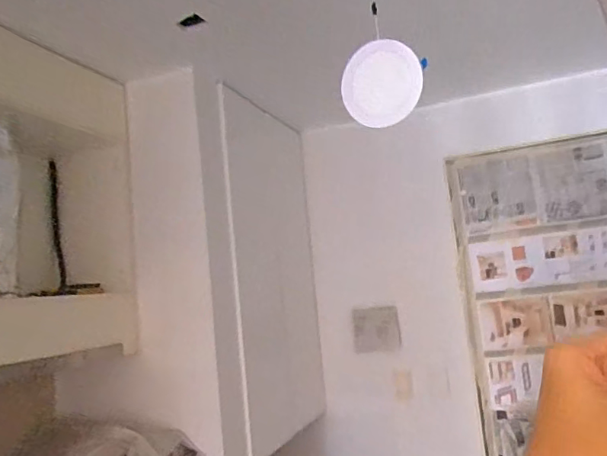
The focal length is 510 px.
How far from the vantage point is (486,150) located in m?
2.475

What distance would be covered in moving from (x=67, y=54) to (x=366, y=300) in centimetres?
170.7

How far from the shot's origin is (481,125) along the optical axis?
2491mm

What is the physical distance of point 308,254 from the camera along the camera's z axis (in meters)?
2.628

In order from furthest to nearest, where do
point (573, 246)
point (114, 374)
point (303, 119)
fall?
point (303, 119) > point (573, 246) > point (114, 374)

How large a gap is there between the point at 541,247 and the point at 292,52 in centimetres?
139.7

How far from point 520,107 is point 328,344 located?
4.968 feet

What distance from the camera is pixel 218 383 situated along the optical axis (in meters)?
1.732

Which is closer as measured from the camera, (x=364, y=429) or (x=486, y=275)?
(x=486, y=275)

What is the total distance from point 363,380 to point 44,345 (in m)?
1.516

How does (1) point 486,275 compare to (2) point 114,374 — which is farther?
(1) point 486,275

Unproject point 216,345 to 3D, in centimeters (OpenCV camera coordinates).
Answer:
(-29.5, 40.2, 176.2)

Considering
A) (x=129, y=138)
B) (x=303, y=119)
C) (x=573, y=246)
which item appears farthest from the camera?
(x=303, y=119)

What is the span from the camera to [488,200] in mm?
2283

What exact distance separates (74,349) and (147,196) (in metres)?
0.572

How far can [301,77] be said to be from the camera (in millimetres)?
2340

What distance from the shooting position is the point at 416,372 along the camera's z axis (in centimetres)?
247.3

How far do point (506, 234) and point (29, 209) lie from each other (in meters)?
1.888

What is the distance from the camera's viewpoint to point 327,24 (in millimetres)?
2264

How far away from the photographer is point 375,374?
253.1 cm

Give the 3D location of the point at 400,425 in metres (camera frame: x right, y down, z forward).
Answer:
(0.476, 0.963, 2.464)

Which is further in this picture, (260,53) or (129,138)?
(260,53)

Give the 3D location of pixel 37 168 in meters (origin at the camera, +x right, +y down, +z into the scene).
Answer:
(-0.933, -0.210, 1.846)
